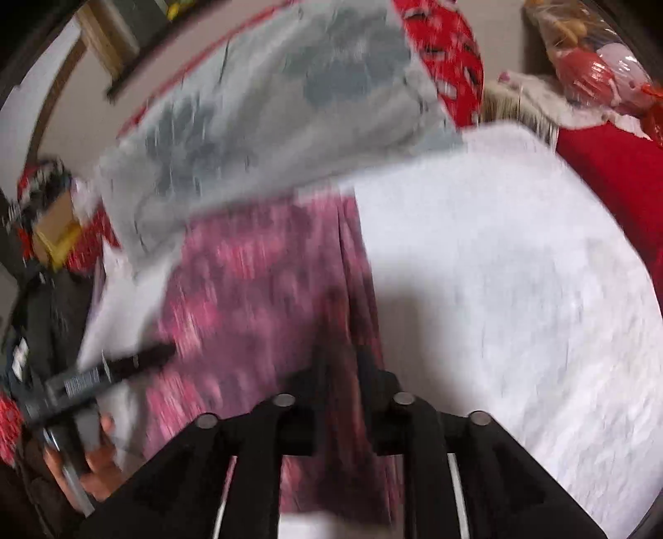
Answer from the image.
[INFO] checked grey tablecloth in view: N
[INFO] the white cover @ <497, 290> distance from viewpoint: 16.1 cm
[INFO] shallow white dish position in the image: not visible
